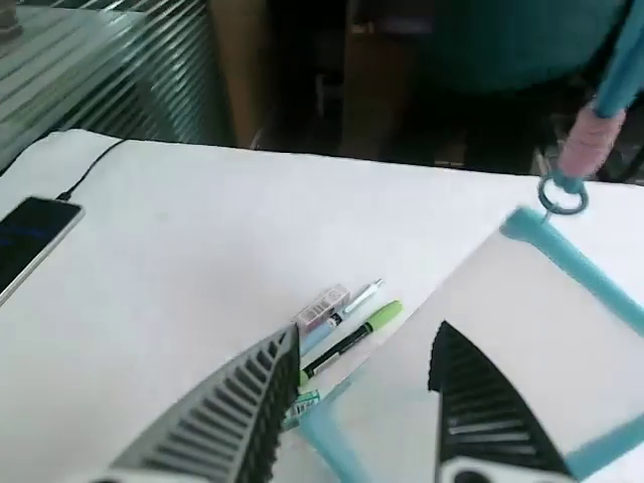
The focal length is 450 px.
Prompt: Tell me how far into the scene the green marker @ (353, 336) sits, measured from the camera. Use cm. Round it. Don't use digits.
Response: forty centimetres

Prompt: What's the difference between how far point (138, 35) is and how far the phone @ (28, 237) is from the camera in cm? Round it. Don't use digits.
Response: thirty-five centimetres

Prompt: Point (52, 147) — depth in cm? Round it. Don't use digits.
Response: sixty-two centimetres

Prompt: I'd like to know the distance between the phone @ (28, 237) and the thin pen @ (360, 298). Use cm. Round it. Don't use digits.
Response: thirty-six centimetres

Prompt: Estimate the distance that separates point (52, 147) and the green marker @ (353, 336). Use cm. Round it. Don't use digits.
Response: fifty centimetres

Prompt: Which sits in front relative to the camera, point (317, 112) or the thin pen @ (360, 298)?
Response: the thin pen @ (360, 298)

